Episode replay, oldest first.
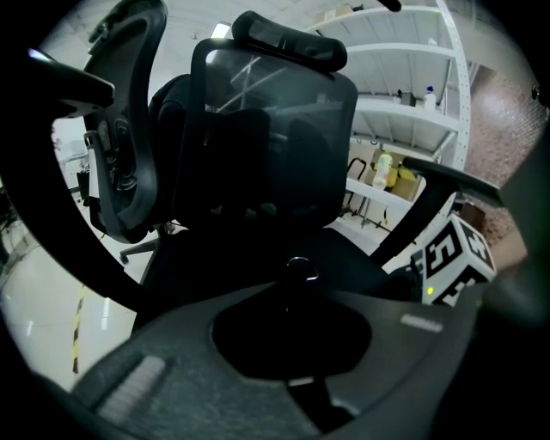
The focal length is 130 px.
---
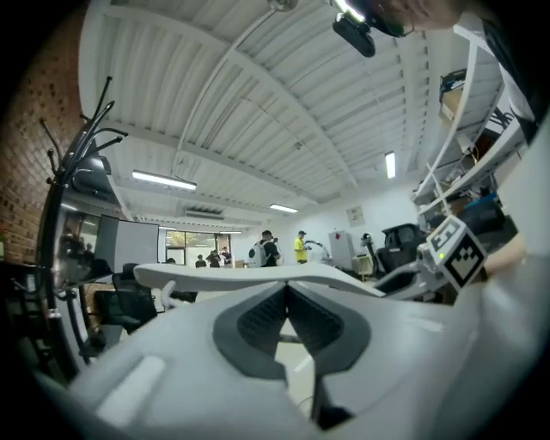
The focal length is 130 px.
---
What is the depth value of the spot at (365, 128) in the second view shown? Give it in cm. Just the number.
162.3
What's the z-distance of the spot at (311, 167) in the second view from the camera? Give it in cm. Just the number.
259.1
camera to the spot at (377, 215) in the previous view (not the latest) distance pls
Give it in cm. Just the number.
184.0
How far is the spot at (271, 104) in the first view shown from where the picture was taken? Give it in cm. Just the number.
24.7
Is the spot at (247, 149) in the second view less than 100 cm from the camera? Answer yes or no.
No
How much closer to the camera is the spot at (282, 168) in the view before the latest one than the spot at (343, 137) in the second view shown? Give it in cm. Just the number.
152.2
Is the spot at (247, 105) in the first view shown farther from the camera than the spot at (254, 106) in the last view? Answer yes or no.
No
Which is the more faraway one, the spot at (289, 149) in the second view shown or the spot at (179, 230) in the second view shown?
spot at (179, 230) in the second view shown
